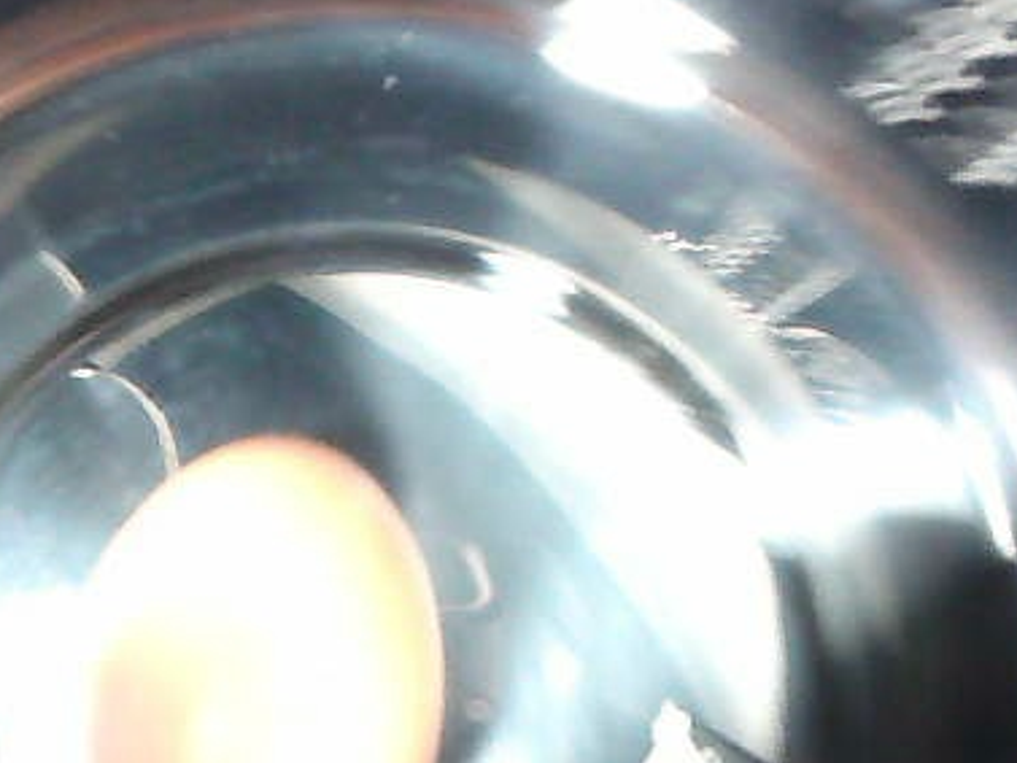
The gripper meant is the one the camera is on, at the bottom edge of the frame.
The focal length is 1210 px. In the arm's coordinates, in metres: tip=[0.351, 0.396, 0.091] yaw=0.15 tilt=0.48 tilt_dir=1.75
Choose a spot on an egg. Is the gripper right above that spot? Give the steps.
Egg: at (265, 702)
Spot straight below the gripper: (335, 740)
Offset right in the picture ≈ -0.006 m
Offset up in the picture ≈ 0.004 m
Picture right, in the arm's axes = (cos(yaw), sin(yaw)) = (cos(0.15), sin(0.15)) = (0.989, 0.149)
Picture up, in the arm's axes = (-sin(yaw), cos(yaw)) = (-0.149, 0.989)
Move = offset right × picture right + offset up × picture up = -0.006 × (0.989, 0.149) + 0.004 × (-0.149, 0.989) = (-0.007, 0.003) m
Goal = tip + move = (0.351, 0.396) + (-0.007, 0.003) = (0.344, 0.399) m
Distance to move = √((-0.007)² + 0.003²) = 0.008 m
Lined up (within 0.02 m)? 0.008 < 0.02, so yes
